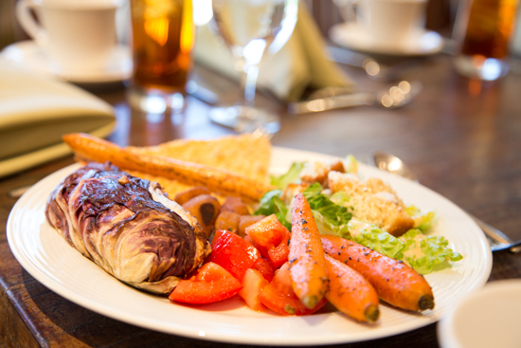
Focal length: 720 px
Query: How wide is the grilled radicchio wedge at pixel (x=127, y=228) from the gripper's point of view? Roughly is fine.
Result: 5cm.
